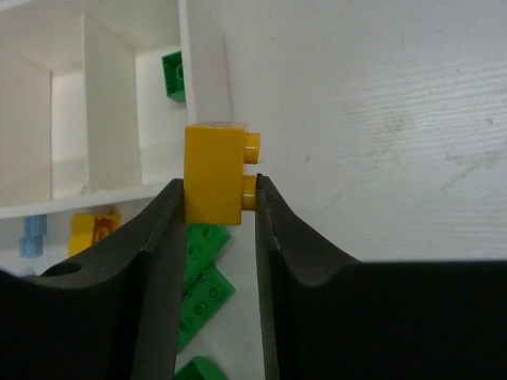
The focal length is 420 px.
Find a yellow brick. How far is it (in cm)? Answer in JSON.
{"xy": [219, 190], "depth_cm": 14.0}
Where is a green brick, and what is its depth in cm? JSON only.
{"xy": [207, 295], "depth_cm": 28.2}
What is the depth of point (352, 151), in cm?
27.7
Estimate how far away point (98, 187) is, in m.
0.271
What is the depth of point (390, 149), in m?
0.269
